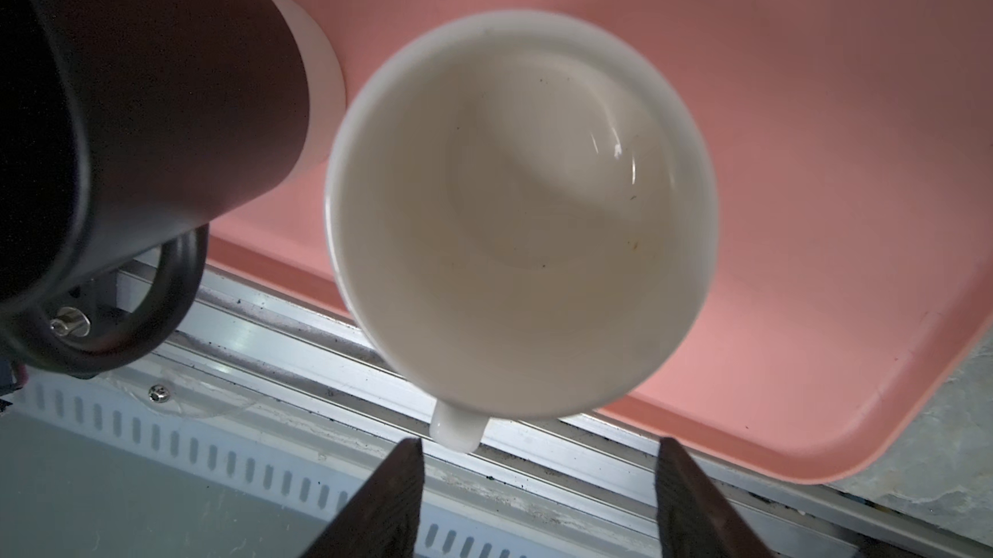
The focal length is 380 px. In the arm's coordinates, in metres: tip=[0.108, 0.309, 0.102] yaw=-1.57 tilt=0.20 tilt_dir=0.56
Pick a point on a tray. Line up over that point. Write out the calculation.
Tray: at (865, 20)
Going straight down, the gripper lands at: (546, 297)
Error right in the picture ≈ 0.112 m
Error up in the picture ≈ 0.106 m
Picture right, in the arm's axes = (cos(yaw), sin(yaw)) = (cos(-1.57), sin(-1.57)) = (0.001, -1.000)
Picture up, in the arm's axes = (-sin(yaw), cos(yaw)) = (1.000, 0.001)
Move = error right × picture right + error up × picture up = 0.112 × (0.001, -1.000) + 0.106 × (1.000, 0.001) = (0.106, -0.112) m
Target = tip + move = (0.108, 0.309) + (0.106, -0.112) = (0.214, 0.197) m
Length of the move = √(0.106² + (-0.112)²) = 0.154 m
Lined up already (within 0.02 m)? 0.154 ≥ 0.02, so no
